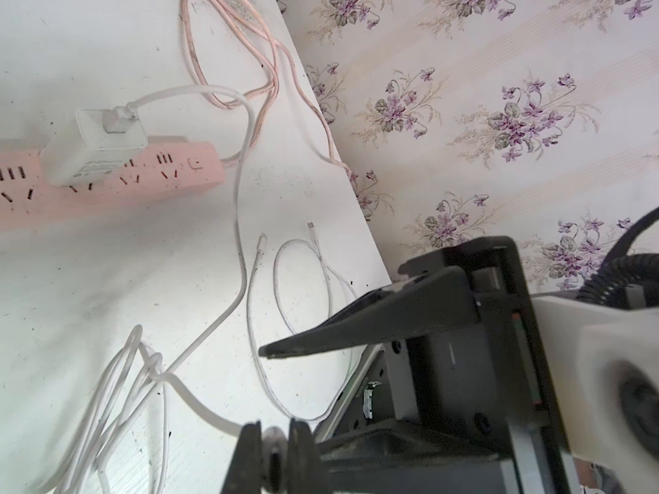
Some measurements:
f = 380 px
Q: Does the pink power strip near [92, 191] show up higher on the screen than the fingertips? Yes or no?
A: Yes.
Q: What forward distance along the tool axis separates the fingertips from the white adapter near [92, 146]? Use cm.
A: 16.3
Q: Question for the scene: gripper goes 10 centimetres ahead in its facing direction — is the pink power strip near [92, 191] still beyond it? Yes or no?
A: Yes.
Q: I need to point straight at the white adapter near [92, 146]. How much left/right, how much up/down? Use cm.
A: 11.0 to the left, 2.4 up
